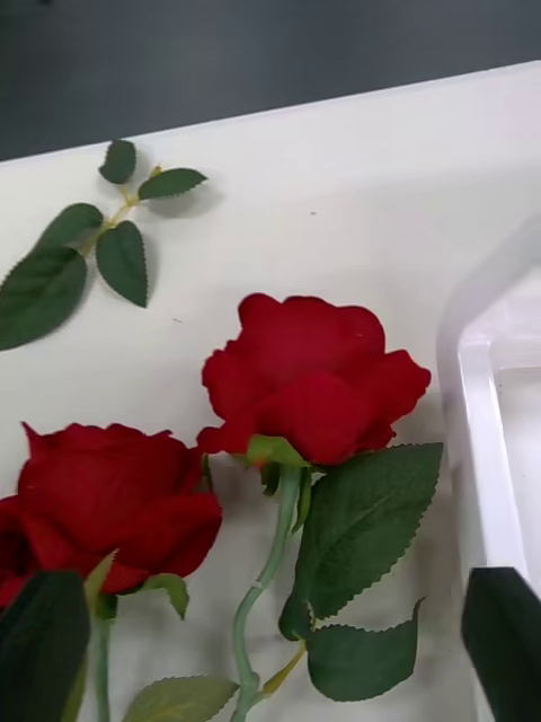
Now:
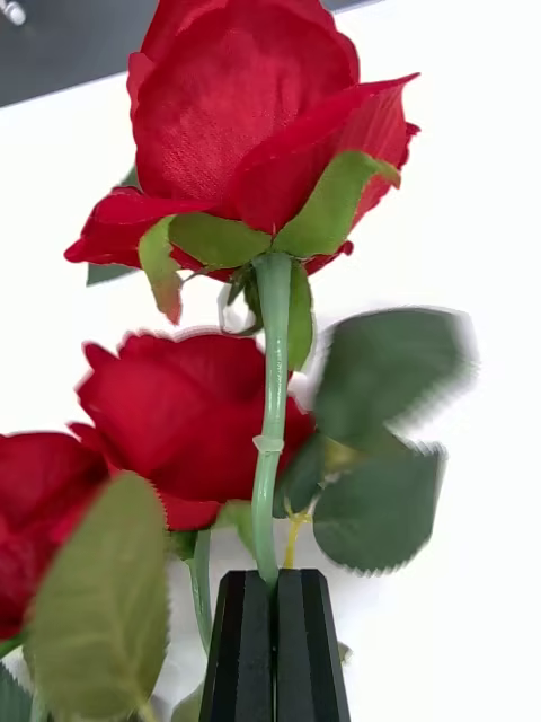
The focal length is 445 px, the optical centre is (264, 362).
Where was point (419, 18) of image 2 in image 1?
[288, 122]
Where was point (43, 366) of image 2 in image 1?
out of view
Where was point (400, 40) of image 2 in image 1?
[272, 139]
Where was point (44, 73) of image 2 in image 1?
out of view
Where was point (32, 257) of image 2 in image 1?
out of view
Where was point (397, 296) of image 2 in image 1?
hidden
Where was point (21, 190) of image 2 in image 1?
out of view
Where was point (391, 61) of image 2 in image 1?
[264, 157]
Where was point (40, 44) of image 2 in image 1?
out of view
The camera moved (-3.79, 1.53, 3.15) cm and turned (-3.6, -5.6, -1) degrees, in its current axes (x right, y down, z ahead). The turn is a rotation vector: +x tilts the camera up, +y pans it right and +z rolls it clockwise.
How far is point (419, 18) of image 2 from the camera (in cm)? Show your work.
Same point in image 1: (288, 122)
Lens distortion: too large to triangulate
Depth ≈ 23.4 cm
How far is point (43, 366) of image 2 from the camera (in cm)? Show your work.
Same point in image 1: out of view, so can't triangulate
Depth ≈ 23.7 cm
